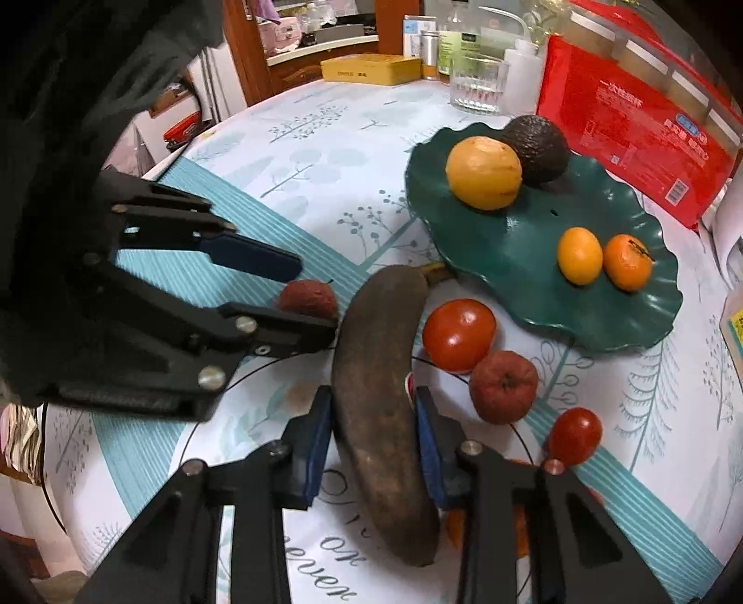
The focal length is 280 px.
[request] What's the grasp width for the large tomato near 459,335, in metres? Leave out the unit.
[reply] 0.032
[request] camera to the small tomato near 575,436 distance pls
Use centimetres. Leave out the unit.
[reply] 9.3
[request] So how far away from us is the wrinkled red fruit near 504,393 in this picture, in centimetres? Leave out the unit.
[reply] 10.3
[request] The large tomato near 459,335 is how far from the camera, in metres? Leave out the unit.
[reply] 0.116
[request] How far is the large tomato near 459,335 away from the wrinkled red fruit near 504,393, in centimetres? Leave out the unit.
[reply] 3.1
